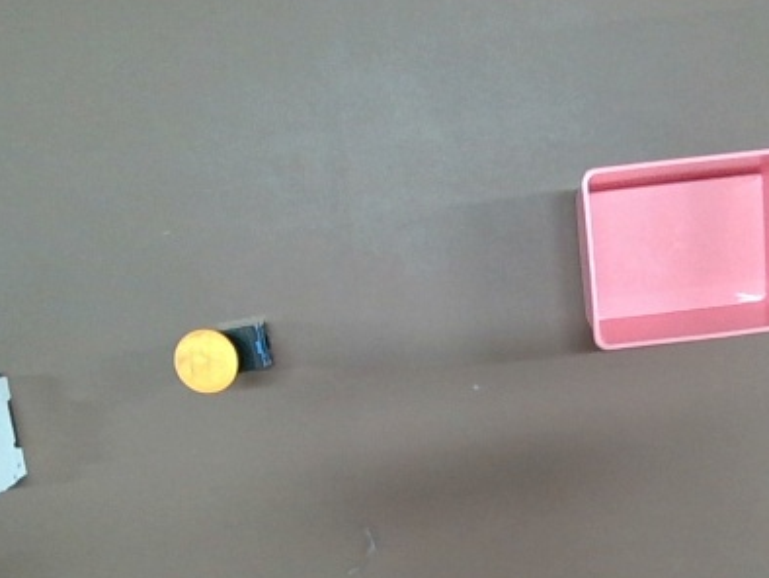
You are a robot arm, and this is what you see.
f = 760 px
How wide should I open the fingers to get around the yellow button at column 207, row 364?
Answer:
3.8 centimetres
What is the Euclidean distance between the pink tray at column 701, row 247 and the yellow button at column 207, row 364?
Answer:
33.5 centimetres
the depth at the yellow button at column 207, row 364?
Answer:
44.9 centimetres
